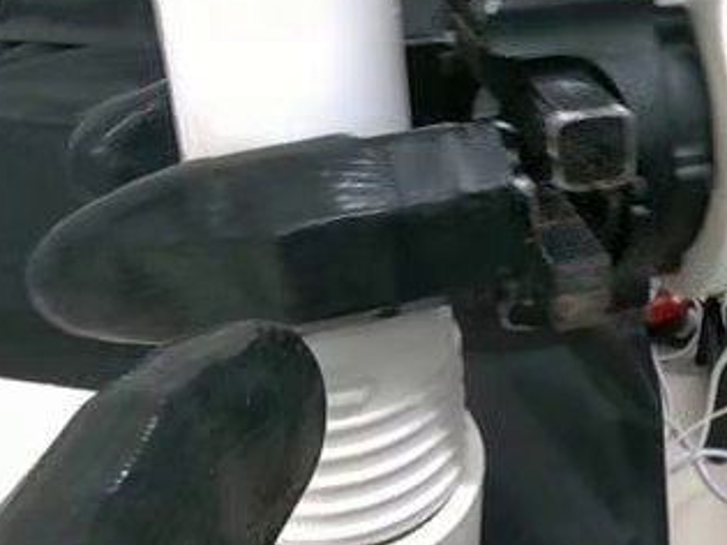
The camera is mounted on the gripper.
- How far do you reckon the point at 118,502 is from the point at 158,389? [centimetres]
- 1.4 centimetres.
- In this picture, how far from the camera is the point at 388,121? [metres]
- 0.165 metres.
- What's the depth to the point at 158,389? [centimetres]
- 8.0 centimetres.
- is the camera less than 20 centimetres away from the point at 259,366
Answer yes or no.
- Yes.
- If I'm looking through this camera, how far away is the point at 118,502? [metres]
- 0.068 metres.
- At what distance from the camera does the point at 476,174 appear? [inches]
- 5.6 inches.
